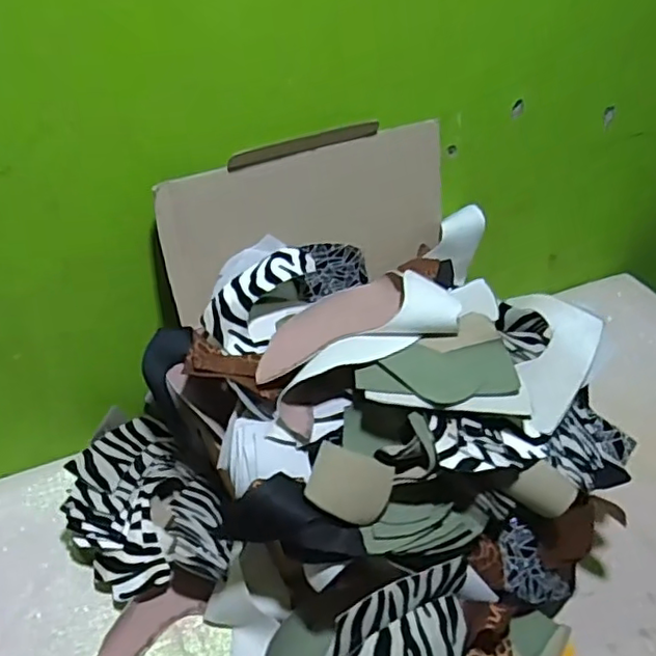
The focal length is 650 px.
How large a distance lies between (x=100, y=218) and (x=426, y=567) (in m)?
0.397

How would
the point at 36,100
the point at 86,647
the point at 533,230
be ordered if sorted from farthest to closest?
1. the point at 533,230
2. the point at 86,647
3. the point at 36,100

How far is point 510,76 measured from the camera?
69.0 centimetres

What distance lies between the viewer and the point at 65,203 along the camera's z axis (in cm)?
55.3

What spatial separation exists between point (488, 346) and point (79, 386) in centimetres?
42.0

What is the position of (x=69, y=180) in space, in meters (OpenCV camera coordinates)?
(-0.216, -0.124, 0.543)

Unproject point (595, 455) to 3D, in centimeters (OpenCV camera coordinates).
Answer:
(22.6, 10.7, 55.0)

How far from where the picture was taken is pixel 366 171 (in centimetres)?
66.7

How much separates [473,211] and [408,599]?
0.424 m

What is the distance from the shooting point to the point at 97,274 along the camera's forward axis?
0.609 meters

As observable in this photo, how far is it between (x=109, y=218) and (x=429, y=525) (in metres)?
0.375

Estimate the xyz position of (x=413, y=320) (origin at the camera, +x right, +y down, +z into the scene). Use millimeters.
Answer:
(72, -7, 547)

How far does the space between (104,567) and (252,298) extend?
27.9 cm

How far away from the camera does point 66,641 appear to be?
1.846 ft

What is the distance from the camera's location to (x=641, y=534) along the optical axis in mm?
650

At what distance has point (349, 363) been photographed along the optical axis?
1.728 feet

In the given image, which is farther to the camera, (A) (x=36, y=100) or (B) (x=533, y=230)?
(B) (x=533, y=230)

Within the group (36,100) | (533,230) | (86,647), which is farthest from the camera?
(533,230)

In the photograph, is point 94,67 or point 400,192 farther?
point 400,192

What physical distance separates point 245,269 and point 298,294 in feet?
0.223

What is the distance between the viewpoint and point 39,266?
1.907 feet

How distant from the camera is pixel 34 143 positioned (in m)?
0.517

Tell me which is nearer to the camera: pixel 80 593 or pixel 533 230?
pixel 80 593
